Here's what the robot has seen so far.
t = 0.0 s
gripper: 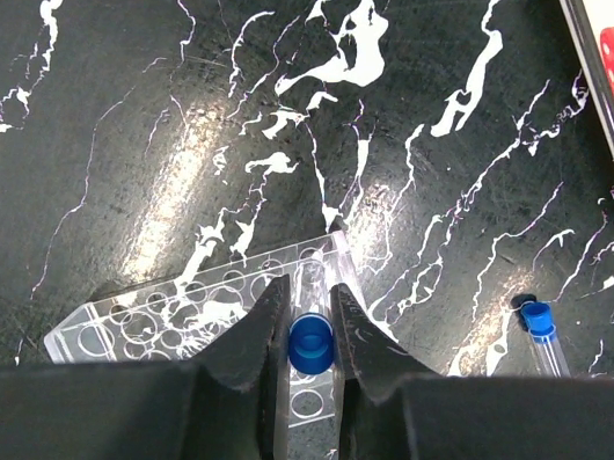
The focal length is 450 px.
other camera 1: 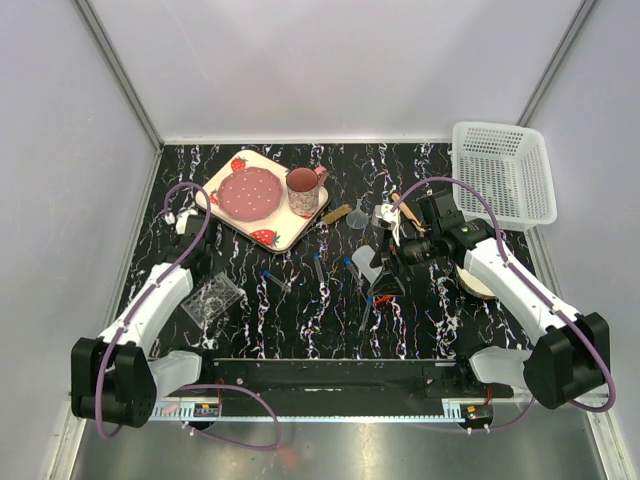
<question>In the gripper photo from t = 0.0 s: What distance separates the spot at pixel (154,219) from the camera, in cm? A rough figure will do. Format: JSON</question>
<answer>{"answer_cm": 21}</answer>
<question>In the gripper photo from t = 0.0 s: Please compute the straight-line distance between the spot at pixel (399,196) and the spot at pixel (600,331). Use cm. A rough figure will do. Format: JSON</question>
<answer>{"answer_cm": 13}</answer>
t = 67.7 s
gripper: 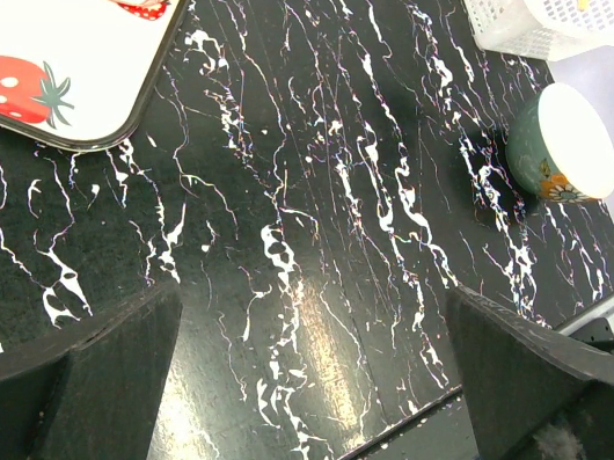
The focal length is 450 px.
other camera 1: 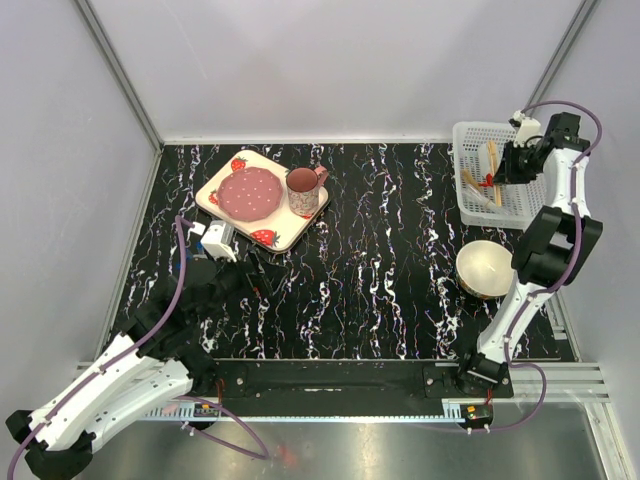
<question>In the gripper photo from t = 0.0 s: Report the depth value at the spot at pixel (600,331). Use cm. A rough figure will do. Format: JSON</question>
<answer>{"answer_cm": 23}</answer>
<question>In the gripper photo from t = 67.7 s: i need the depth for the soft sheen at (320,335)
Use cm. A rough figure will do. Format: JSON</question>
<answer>{"answer_cm": 39}</answer>
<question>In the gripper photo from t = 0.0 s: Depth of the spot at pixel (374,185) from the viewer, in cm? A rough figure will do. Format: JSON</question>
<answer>{"answer_cm": 21}</answer>
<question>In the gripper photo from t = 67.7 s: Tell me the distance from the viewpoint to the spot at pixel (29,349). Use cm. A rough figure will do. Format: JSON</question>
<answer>{"answer_cm": 9}</answer>
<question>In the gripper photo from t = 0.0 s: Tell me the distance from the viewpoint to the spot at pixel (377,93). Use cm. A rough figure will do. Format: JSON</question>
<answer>{"answer_cm": 20}</answer>
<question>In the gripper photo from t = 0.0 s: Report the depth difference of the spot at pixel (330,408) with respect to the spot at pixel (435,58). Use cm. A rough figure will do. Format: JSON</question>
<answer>{"answer_cm": 4}</answer>
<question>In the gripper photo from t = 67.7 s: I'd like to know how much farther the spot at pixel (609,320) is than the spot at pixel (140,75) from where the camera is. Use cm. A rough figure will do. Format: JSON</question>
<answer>{"answer_cm": 24}</answer>
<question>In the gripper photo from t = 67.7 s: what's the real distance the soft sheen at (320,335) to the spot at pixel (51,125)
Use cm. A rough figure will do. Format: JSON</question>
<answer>{"answer_cm": 26}</answer>
